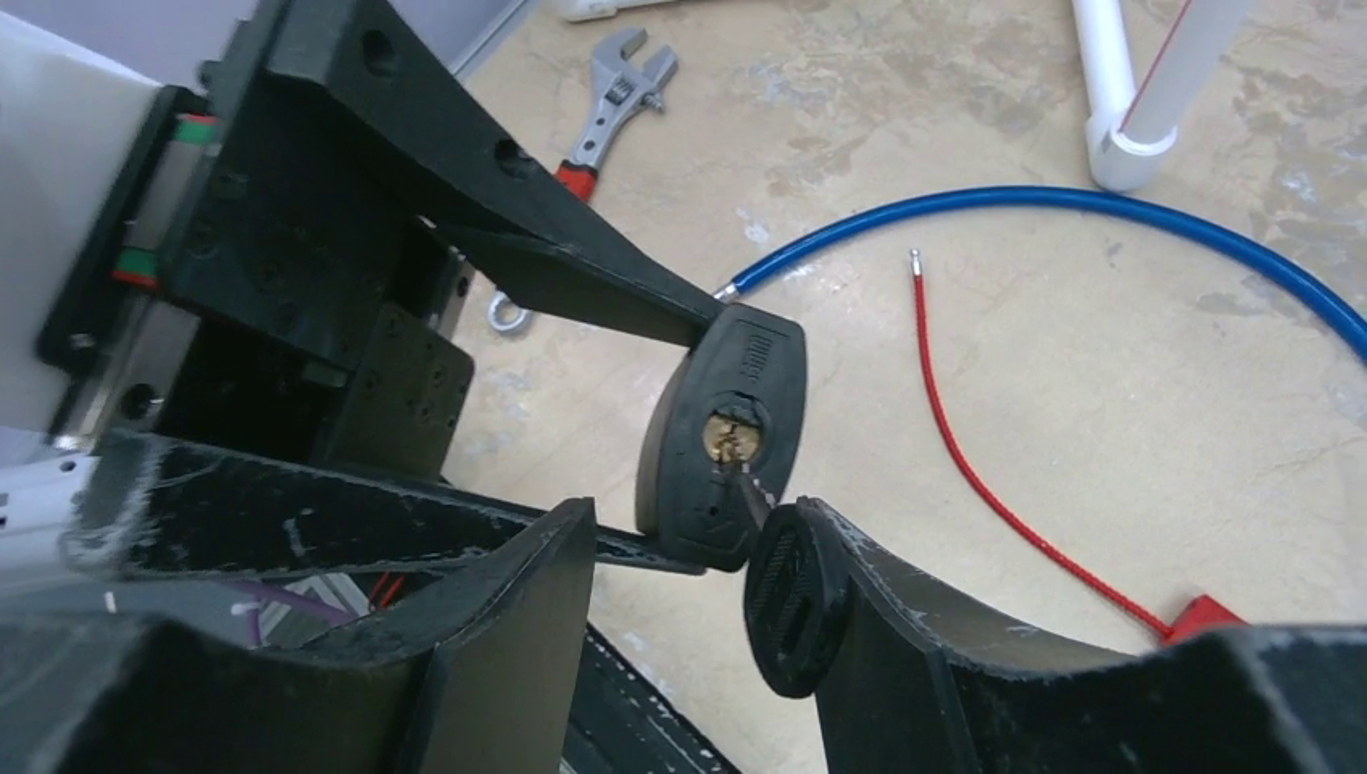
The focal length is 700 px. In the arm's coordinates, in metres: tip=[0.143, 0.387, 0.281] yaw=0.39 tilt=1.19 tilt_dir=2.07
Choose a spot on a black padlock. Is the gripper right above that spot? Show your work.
Black padlock: at (732, 402)
Where the gripper would land: (687, 520)
Offset right in the image ≈ 0.011 m
Offset up in the image ≈ 0.024 m
Image right, in the arm's axes = (cos(yaw), sin(yaw)) = (cos(0.39), sin(0.39)) = (0.925, 0.380)
Image up, in the arm's axes = (-sin(yaw), cos(yaw)) = (-0.380, 0.925)
Move = offset right × image right + offset up × image up = 0.011 × (0.925, 0.380) + 0.024 × (-0.380, 0.925) = (0.001, 0.026) m
Goal = tip + move = (0.143, 0.387) + (0.001, 0.026) = (0.144, 0.413) m
Distance to move = √(0.001² + 0.026²) = 0.026 m
Lined up (within 0.02 m)? 0.026 ≥ 0.02, so no
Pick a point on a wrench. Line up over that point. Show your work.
Wrench: at (629, 87)
Where the gripper would land: (687, 520)
Offset right in the image ≈ -0.108 m
Offset up in the image ≈ 0.366 m
Image right, in the arm's axes = (cos(yaw), sin(yaw)) = (cos(0.39), sin(0.39)) = (0.925, 0.380)
Image up, in the arm's axes = (-sin(yaw), cos(yaw)) = (-0.380, 0.925)
Move = offset right × image right + offset up × image up = -0.108 × (0.925, 0.380) + 0.366 × (-0.380, 0.925) = (-0.239, 0.298) m
Goal = tip + move = (0.143, 0.387) + (-0.239, 0.298) = (-0.096, 0.685) m
Distance to move = √((-0.239)² + 0.298²) = 0.382 m
Lined up to begin with (within 0.02 m)? 0.382 ≥ 0.02, so no
